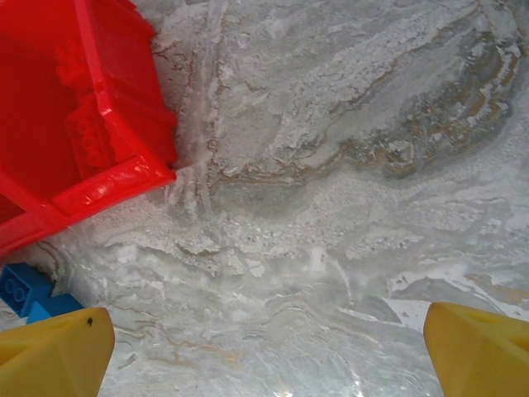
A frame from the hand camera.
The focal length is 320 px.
(1) Tell me whether the blue lego located at (22,285) sits left of the fingers. Yes or no?
Solution: yes
(2) Camera-to-blue lego located at (22,285) range? I need it in cm.
Solution: 30.6
